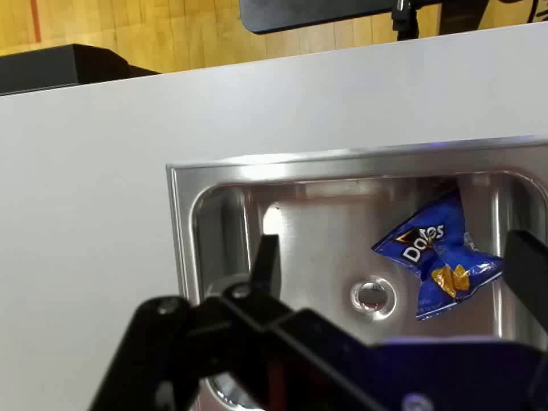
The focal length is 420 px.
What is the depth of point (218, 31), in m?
1.618
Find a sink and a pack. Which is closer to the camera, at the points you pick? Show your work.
Sink: pixel (373, 156), depth ~ 47.0 cm
Pack: pixel (432, 250), depth ~ 52.9 cm
Comparison: 47.0 < 52.9
Answer: sink
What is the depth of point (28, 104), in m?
0.601
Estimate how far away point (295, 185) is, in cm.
61.1
